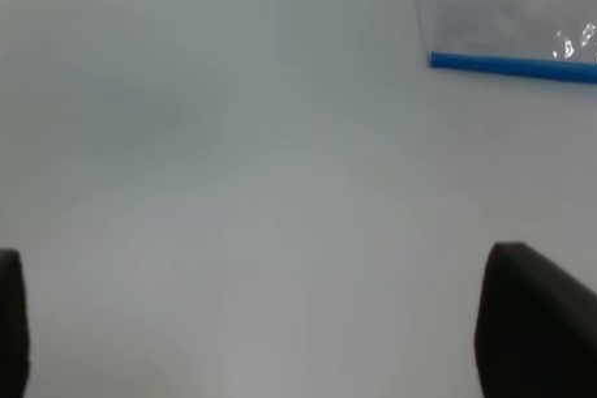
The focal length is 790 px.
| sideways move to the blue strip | right 16.4 centimetres |
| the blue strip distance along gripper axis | 29.8 centimetres |
